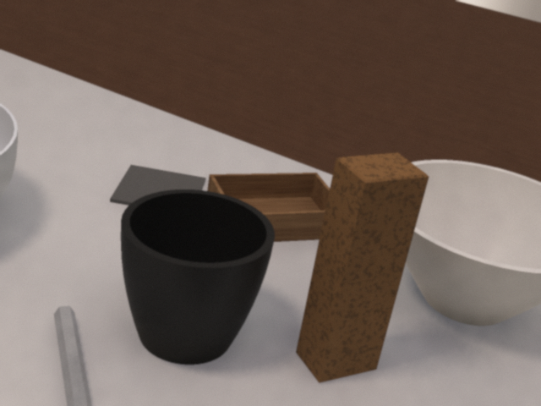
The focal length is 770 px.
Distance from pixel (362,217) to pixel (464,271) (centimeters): 8 cm
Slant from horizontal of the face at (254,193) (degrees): 90°
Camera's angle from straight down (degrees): 63°
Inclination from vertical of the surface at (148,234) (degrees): 8°
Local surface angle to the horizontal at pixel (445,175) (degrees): 67°
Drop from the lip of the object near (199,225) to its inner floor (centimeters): 6 cm
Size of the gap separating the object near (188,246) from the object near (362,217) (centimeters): 2 cm
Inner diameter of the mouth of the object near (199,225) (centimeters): 6 cm
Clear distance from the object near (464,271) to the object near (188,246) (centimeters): 7 cm
